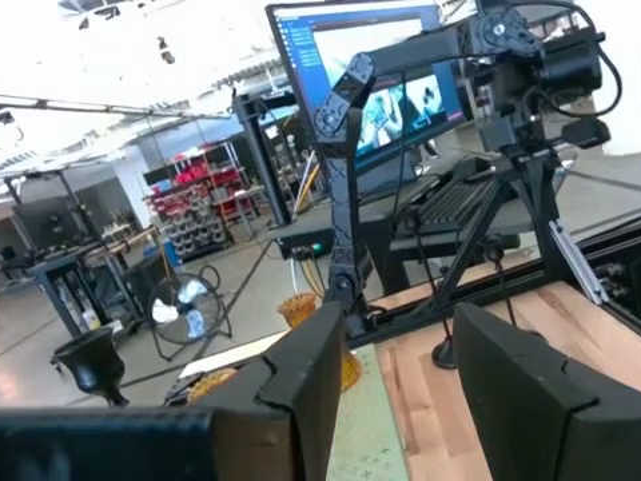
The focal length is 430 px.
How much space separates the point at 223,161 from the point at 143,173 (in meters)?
0.852

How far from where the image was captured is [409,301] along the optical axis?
851 mm

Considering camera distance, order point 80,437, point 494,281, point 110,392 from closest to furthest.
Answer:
point 80,437 → point 110,392 → point 494,281

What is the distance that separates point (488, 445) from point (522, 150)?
1.697 ft

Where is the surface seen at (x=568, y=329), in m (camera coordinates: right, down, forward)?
(0.348, 0.125, 0.574)

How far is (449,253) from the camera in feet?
2.944

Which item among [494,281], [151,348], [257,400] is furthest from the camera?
[151,348]

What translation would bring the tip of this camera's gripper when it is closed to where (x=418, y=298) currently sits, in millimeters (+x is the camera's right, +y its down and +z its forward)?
(176, 95, 736)

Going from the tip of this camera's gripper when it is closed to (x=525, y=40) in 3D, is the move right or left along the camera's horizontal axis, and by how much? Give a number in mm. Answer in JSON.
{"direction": "right", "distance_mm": 233}

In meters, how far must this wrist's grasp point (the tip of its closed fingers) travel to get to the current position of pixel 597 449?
0.060

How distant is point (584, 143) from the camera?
487mm

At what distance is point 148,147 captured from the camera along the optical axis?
4.855 metres

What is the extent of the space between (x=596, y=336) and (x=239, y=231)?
15.513ft

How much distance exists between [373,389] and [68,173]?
5.096m

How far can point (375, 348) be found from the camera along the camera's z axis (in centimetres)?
73.6

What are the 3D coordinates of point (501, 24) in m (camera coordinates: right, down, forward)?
(0.224, -0.266, 0.515)

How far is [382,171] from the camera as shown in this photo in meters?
1.161

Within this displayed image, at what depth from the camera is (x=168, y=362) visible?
10.836ft

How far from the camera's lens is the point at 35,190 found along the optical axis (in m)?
4.624

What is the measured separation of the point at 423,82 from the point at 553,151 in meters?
0.669

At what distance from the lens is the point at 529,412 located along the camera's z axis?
6.6 cm

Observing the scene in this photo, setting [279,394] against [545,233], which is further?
[545,233]

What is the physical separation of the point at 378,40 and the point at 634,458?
1101 millimetres

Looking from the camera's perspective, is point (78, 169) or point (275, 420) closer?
point (275, 420)

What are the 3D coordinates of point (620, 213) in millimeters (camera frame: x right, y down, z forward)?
(1944, -178, 2620)

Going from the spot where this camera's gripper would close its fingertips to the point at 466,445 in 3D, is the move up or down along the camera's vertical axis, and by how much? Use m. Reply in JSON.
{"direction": "down", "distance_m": 0.207}
